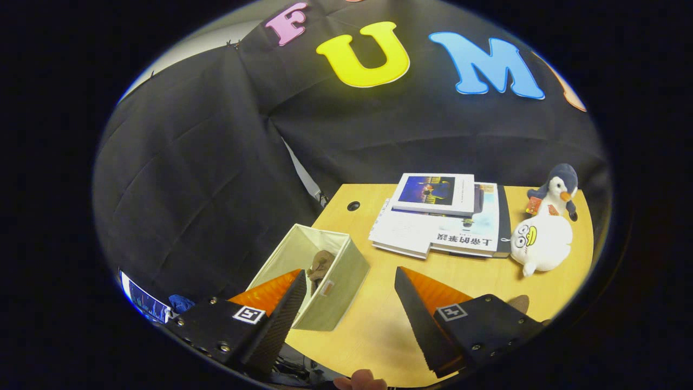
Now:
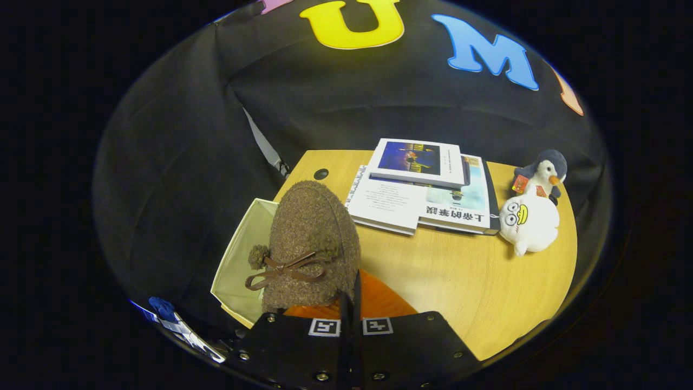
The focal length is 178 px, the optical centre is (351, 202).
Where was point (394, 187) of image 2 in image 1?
[411, 218]
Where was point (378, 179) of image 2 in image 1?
[398, 211]
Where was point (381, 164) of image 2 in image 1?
[401, 198]
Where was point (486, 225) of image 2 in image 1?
[493, 249]
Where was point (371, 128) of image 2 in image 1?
[396, 162]
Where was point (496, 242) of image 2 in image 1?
[508, 264]
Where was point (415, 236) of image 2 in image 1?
[428, 260]
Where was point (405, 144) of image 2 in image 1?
[424, 177]
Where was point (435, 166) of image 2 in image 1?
[448, 196]
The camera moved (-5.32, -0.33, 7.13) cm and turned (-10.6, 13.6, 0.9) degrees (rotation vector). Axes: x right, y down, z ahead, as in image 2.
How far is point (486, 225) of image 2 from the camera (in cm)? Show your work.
Match in image 1: (493, 249)
Lens distortion: too large to triangulate
Depth by eye ≈ 29.8 cm
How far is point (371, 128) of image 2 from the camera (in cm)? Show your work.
Match in image 1: (396, 162)
Lens distortion: too large to triangulate
Depth by eye ≈ 60.9 cm
